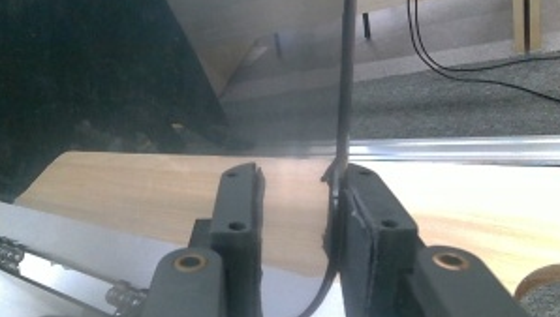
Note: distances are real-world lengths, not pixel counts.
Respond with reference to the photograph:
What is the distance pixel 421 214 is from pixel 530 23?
3.902ft

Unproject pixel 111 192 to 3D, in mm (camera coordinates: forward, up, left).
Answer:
(172, -15, 73)

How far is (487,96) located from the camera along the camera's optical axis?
118.7cm

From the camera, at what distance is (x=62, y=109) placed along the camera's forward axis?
194mm

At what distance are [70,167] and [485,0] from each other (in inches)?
64.25

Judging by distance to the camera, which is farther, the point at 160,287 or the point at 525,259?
the point at 525,259

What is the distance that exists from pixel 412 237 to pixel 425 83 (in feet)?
4.467

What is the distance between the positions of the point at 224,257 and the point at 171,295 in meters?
0.015

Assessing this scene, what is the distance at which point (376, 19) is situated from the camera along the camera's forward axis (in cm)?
171.2

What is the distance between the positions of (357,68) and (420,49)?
0.223 metres

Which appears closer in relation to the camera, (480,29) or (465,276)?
(465,276)

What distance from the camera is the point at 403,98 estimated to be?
1332 millimetres

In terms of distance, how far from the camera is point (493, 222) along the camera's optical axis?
227mm

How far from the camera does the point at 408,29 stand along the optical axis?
5.185ft

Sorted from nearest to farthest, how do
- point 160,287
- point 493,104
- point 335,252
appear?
point 160,287 < point 335,252 < point 493,104

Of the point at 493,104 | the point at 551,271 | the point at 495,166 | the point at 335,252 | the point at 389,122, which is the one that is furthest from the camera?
the point at 389,122

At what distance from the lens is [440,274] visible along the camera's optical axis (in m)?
0.067

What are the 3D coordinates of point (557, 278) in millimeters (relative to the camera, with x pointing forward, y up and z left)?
(203, -59, -135)

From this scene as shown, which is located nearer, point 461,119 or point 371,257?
point 371,257

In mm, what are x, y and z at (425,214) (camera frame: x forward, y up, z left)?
(246, -34, -86)

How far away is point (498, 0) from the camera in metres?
1.456

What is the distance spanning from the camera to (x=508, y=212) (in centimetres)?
22.8

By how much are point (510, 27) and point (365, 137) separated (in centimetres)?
59.5
